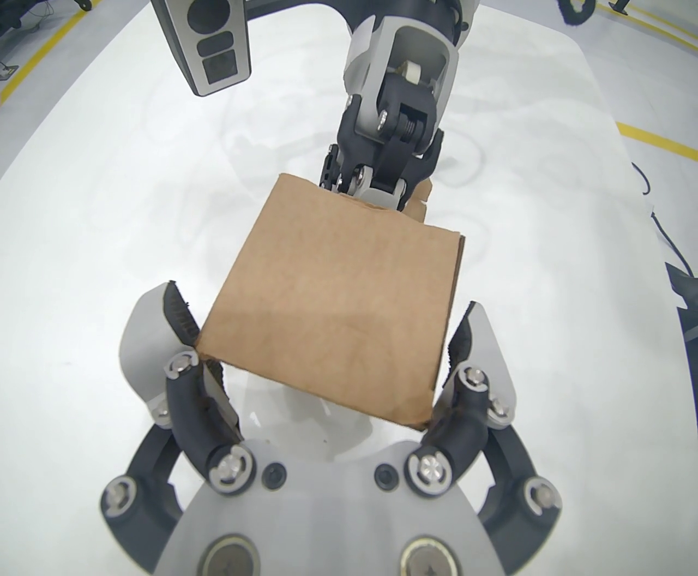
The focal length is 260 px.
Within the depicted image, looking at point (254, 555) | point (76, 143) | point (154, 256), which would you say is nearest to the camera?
point (254, 555)

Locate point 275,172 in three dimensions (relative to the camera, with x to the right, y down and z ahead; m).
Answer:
(-0.047, -0.097, 0.209)

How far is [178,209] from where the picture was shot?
7.53 inches

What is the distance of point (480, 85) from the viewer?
27.3 centimetres

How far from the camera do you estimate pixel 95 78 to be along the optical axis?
233 mm

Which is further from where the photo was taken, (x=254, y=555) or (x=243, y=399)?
(x=243, y=399)

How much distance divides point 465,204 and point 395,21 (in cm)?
15.1

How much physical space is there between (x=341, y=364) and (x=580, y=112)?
419 mm

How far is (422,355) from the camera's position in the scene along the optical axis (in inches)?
3.44

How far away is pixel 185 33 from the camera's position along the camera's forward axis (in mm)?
97

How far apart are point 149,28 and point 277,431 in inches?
17.19

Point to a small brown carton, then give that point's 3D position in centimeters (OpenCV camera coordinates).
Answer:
(349, 273), at (0.6, -0.7, 9.6)

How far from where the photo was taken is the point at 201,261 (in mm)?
179

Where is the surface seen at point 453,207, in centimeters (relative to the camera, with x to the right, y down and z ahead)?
(10.0, -7.0, 21.3)

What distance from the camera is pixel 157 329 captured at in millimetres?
80

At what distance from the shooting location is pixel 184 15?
0.092 meters

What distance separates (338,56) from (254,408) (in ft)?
1.127

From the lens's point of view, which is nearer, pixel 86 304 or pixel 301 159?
pixel 86 304
